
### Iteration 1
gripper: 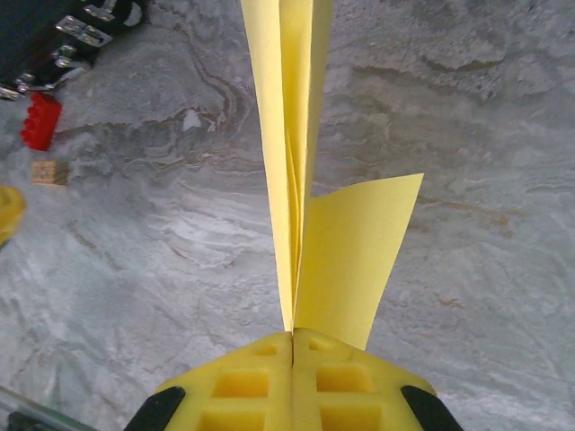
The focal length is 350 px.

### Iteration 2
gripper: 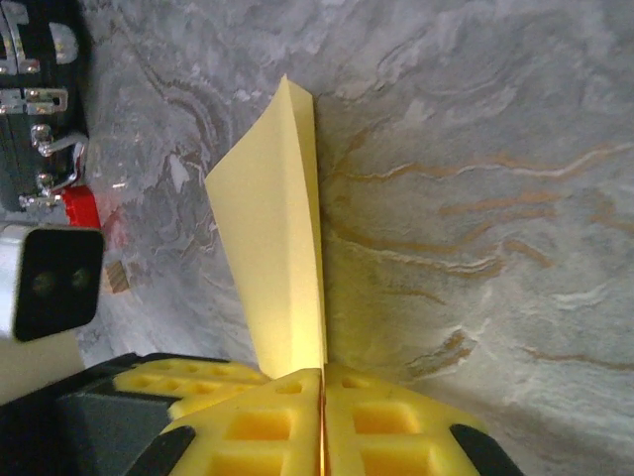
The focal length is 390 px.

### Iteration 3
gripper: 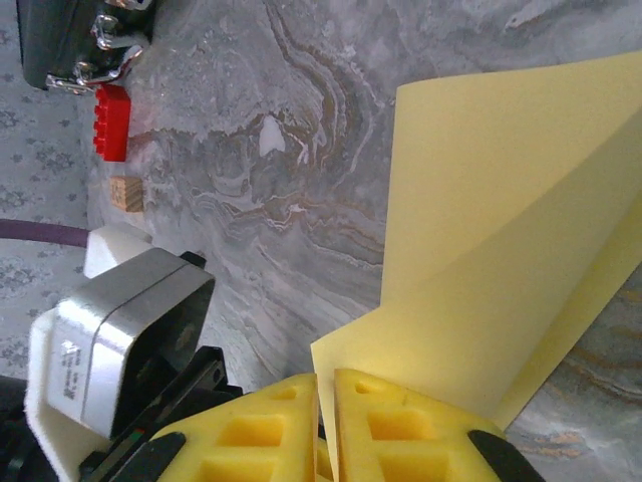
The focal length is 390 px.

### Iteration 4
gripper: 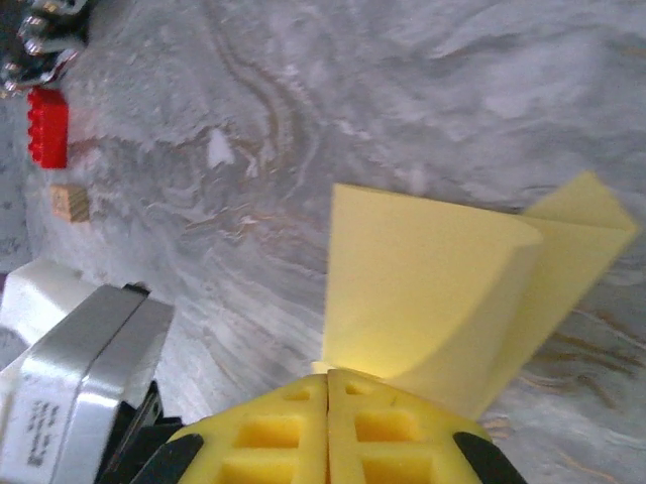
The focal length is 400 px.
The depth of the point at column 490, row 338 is 10.2 centimeters.
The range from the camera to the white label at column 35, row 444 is 10.0 centimeters.
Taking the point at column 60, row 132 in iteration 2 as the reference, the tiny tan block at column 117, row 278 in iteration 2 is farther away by 6.1 centimeters.
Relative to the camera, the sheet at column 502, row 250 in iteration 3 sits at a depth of 9.3 centimeters.
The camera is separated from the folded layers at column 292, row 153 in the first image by 9.4 centimeters.
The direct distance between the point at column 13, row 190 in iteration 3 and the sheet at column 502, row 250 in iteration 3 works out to 67.5 centimeters.
